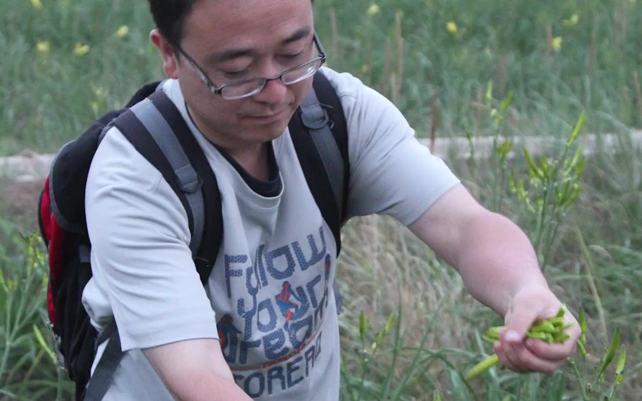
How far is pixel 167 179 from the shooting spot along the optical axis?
1.63 meters

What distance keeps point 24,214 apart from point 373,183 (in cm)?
256

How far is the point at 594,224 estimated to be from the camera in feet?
12.7

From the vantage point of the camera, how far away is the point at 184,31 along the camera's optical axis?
1628mm

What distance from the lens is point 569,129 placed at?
3958 mm

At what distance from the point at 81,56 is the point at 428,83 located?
5.69 feet

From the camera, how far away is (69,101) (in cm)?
523

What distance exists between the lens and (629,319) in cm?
337

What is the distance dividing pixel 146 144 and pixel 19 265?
1.91 metres

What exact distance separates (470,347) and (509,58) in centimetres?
275

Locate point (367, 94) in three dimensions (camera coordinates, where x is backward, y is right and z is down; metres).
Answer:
(-1.83, 0.07, -0.15)

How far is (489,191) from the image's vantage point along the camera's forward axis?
3921mm

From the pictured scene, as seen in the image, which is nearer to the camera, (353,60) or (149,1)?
(149,1)

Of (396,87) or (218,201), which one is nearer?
(218,201)

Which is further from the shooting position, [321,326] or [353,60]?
[353,60]

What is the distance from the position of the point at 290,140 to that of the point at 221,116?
17 cm

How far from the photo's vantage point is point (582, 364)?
3171mm

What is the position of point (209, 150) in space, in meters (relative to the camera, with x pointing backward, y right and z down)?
(-1.71, -0.15, -0.07)

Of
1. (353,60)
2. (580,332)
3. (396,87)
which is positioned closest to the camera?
(580,332)

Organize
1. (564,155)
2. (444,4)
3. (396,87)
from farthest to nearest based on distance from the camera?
1. (444,4)
2. (396,87)
3. (564,155)

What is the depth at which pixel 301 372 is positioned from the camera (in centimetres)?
186

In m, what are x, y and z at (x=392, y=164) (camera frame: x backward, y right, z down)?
(-1.81, 0.10, -0.05)

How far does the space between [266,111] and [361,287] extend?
201 cm
